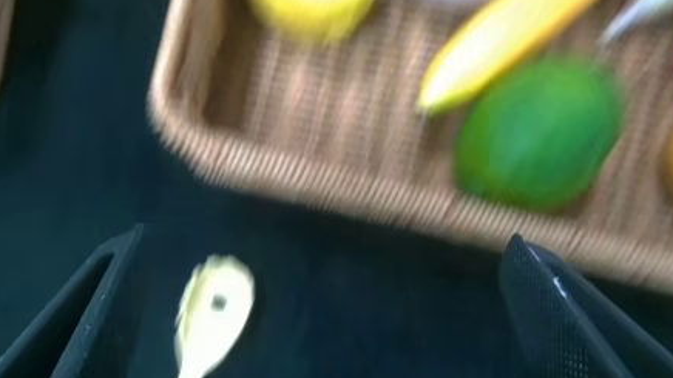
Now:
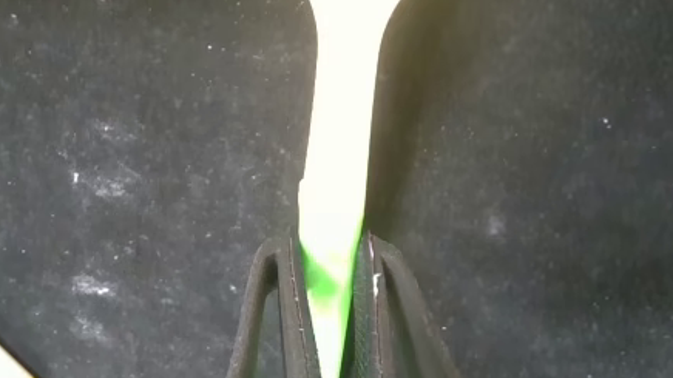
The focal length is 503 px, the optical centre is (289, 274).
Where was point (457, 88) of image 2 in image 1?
[69, 210]
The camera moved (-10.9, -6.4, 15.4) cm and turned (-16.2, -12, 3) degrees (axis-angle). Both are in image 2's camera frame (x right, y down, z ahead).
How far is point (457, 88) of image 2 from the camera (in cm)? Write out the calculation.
Match in image 1: (69, 210)
Lens distortion: small
With the camera's turn undone = (69, 210) rotated by (16.2, 12, -3) degrees = (168, 75)
Shift in x = 168 - 457 = -289 px
Pixels from centre = 168 - 289 = -121 px
Depth = (focal length * move right - pixels from centre * move ahead) / shift = (503 * (-10.9) - (-121) * 15.4) / (-289) = (-5482.7 - (-1863.4)) / (-289) = -3619.3 / (-289) = 12.5 cm
